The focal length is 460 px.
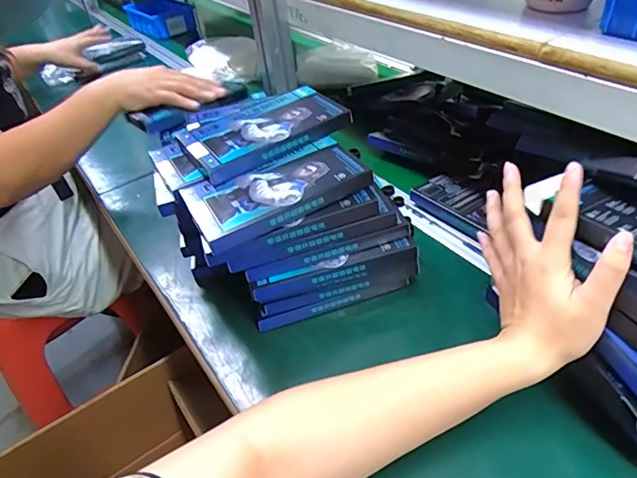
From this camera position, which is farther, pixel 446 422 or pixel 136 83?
pixel 136 83

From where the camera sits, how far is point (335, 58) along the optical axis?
3.058ft

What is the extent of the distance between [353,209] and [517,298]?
161 millimetres

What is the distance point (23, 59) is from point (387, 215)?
39.17 inches

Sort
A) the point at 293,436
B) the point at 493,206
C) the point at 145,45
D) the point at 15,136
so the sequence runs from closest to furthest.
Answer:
the point at 293,436, the point at 493,206, the point at 15,136, the point at 145,45

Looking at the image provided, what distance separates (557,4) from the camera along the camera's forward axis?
0.432 meters

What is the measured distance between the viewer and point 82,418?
66.7 centimetres

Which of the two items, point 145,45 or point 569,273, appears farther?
point 145,45

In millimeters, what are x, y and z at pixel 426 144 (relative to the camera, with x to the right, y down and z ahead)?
(156, -135, 654)

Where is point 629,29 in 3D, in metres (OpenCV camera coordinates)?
(0.253, -0.171, 0.363)

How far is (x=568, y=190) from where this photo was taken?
1.140ft

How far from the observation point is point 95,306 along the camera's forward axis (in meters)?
0.932

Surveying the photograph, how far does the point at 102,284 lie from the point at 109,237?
0.305 ft

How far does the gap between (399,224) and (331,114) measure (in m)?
0.140

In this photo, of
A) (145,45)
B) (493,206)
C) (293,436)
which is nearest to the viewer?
(293,436)

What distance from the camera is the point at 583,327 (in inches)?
12.95

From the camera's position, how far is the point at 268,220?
40.5cm

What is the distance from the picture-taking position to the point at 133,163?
2.490 ft

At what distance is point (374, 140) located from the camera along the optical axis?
68.4cm

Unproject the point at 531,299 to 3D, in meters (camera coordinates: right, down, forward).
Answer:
(0.167, 0.047, 0.353)

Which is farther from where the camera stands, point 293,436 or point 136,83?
point 136,83

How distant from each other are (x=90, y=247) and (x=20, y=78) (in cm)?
46.1

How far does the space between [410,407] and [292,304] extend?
17.4 cm
